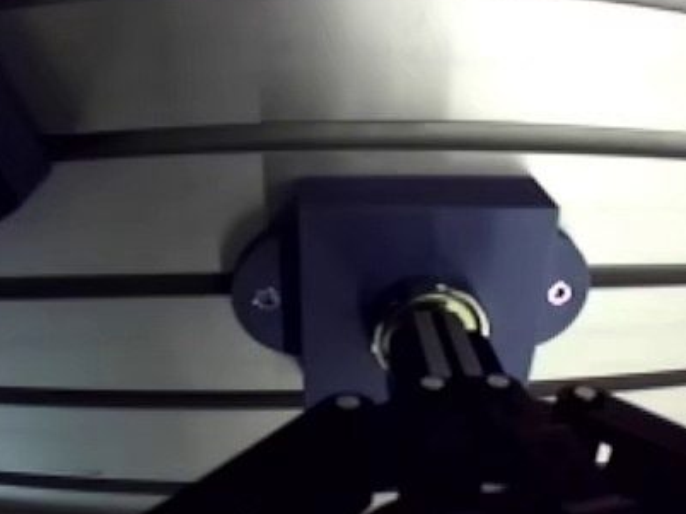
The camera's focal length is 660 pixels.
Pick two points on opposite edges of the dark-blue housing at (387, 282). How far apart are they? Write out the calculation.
True span ~ 11.6 cm
Edge pixels: (232, 298), (585, 264)
Apparent span = sqrt((585 - 232)**2 + (298 - 264)**2) = 355 px
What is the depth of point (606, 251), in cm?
21.3
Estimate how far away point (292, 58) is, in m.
0.180
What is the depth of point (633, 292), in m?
0.222
